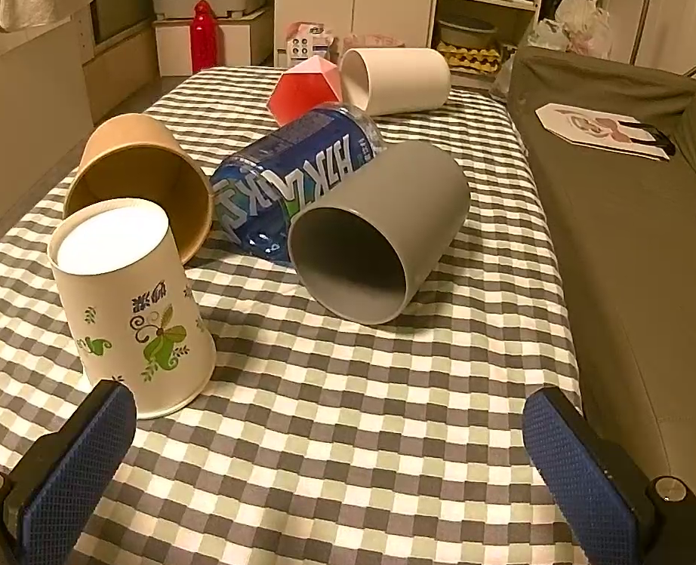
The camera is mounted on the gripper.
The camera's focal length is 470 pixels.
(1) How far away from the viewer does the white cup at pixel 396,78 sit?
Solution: 16.7 in
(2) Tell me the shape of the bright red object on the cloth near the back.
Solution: It is a faceted, angular shape with flat sides.
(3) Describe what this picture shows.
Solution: Several cups, a bottle with a blue label and a red faceted object sit on a checked cloth between two gripper fingers, with a sofa to the right.
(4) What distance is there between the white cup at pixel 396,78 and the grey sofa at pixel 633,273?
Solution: 18.9 in
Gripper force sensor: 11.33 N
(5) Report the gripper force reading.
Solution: 11.33 N
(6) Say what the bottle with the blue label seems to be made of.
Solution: Clear plastic
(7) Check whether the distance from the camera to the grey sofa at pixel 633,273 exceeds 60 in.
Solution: no
